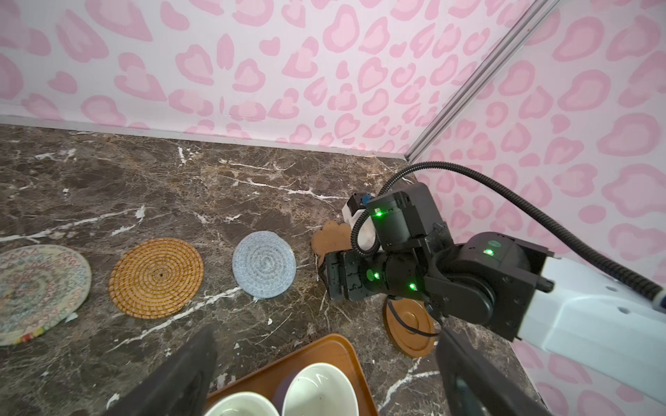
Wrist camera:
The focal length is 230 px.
**Question:** Sideways and up-down adjustment to point the claw at the tray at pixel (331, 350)?
**Answer:** right: 1.5 centimeters, then down: 25.8 centimeters

**Question:** Which side of the fingers is the grey-blue woven coaster at pixel (264, 260) on, and how far over?
**Answer:** left: 9.5 centimeters

**Question:** Checking: how far is the cork coaster at pixel (156, 279) from my camera right now?
**Answer:** about 31.8 centimeters

**Question:** From the camera, how far is the tray?
**Answer:** about 36.0 centimeters

